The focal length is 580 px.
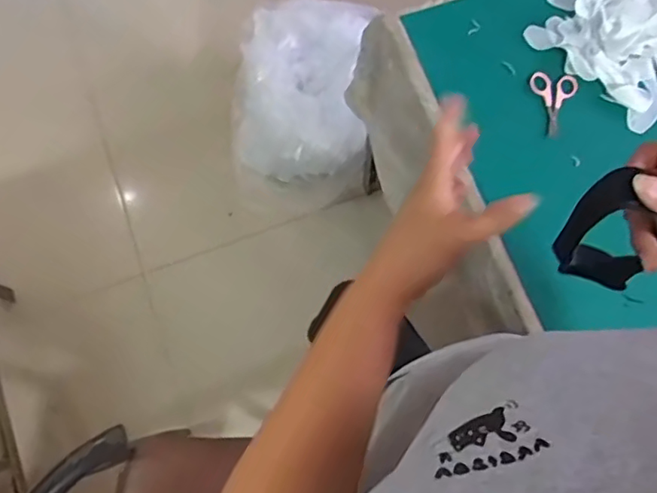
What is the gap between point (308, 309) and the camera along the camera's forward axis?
5.777 ft

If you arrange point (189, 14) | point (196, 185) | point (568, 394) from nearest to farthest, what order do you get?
point (568, 394)
point (196, 185)
point (189, 14)

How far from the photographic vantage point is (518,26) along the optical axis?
938 millimetres

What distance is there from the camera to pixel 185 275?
1741 mm

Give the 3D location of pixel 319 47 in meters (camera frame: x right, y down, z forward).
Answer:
(-0.023, -0.511, 1.486)

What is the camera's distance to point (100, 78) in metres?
1.938

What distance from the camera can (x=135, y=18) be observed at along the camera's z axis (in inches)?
80.58

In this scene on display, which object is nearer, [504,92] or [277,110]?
[504,92]

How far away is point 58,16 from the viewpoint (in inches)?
75.00

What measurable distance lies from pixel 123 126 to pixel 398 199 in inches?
47.07

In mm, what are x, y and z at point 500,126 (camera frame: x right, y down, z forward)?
(262, -184, 874)

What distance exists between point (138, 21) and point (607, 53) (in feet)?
5.486

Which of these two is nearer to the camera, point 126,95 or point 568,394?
point 568,394

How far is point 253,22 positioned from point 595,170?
3.608ft

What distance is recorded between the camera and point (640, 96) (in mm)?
899

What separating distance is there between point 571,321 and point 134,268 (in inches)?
50.90

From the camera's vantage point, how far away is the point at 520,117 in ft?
2.896

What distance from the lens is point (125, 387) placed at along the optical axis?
1660 millimetres

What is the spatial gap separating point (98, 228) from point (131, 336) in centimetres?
33.8

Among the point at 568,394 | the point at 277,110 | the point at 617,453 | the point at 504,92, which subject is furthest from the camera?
the point at 277,110

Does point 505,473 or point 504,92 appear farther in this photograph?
point 504,92

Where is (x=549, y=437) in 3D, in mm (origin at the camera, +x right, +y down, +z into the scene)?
(92, 80, 240)

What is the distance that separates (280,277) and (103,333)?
0.529 m
